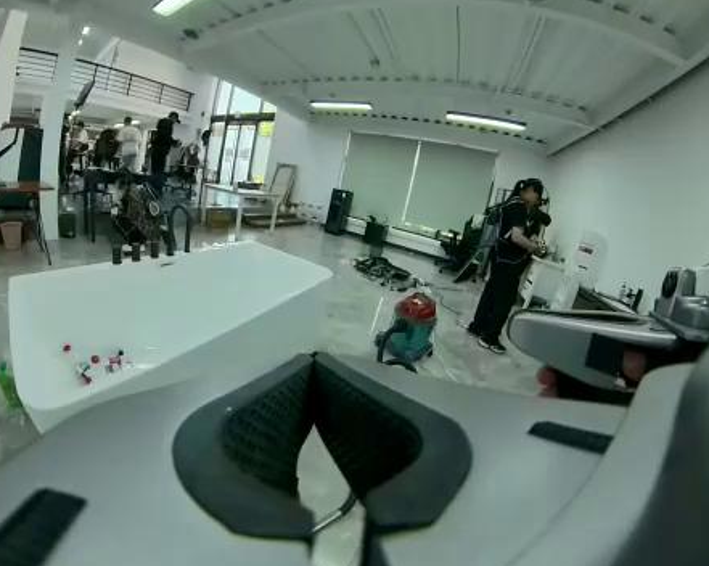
What depth would a depth sensor at the camera report for the spot at 425,346? Give it in meters. Roughly is fine.
1.9

please estimate depth for the person located at 508,267
Give it in meters. Roughly is fine.
2.2

